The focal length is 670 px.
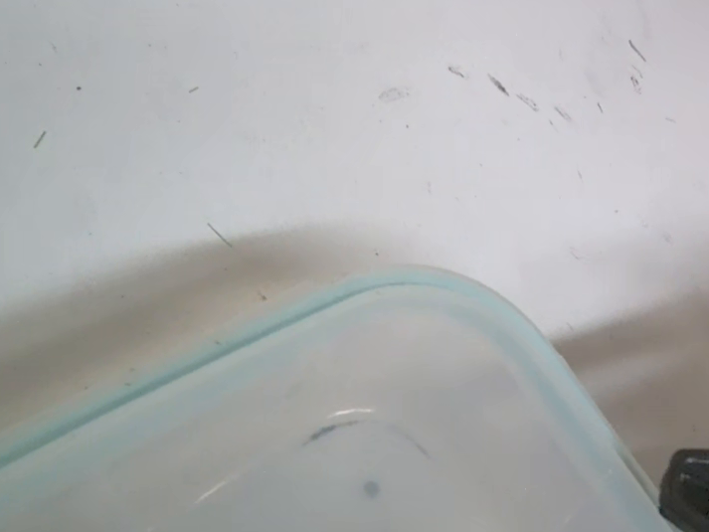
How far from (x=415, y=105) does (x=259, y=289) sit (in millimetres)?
99

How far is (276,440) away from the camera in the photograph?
0.193 m

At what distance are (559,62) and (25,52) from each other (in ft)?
0.656

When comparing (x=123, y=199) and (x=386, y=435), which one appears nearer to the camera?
(x=386, y=435)

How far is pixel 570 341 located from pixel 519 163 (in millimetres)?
75

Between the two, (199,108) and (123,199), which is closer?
(123,199)

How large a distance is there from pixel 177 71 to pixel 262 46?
31mm

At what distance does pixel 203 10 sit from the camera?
0.265 meters

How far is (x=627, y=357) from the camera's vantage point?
9.31 inches

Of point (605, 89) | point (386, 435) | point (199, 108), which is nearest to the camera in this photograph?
point (386, 435)

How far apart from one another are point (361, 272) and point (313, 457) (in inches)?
2.39

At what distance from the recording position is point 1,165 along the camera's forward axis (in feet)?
0.714

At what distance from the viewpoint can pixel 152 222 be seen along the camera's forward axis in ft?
0.719

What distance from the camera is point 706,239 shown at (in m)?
0.280

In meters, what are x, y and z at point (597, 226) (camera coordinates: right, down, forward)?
(0.100, -0.017, 0.266)

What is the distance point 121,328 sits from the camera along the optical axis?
0.659 ft

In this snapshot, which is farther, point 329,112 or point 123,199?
point 329,112

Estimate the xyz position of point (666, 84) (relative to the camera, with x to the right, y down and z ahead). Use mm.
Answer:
(159, -89, 328)

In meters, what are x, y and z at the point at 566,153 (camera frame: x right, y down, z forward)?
(0.091, -0.046, 0.282)

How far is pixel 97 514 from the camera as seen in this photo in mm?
176

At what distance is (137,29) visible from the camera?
0.831ft

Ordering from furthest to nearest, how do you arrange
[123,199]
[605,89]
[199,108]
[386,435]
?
[605,89] > [199,108] > [123,199] > [386,435]

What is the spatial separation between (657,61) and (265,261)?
23.6 cm
